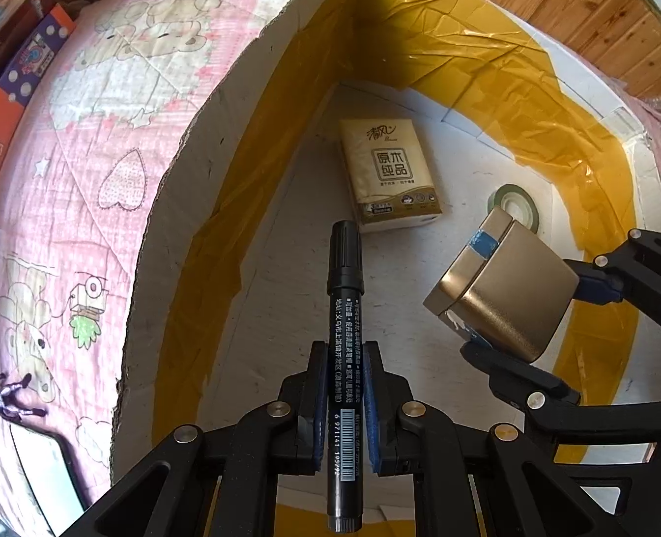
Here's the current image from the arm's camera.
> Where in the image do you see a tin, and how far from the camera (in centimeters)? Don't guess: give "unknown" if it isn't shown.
(503, 296), 10.0 cm
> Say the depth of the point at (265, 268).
Estimated at 18.3 cm.
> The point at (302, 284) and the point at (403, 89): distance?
Straight line: 16.2 cm.
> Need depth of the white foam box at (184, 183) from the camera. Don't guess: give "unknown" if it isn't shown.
Roughly 7.6 cm.
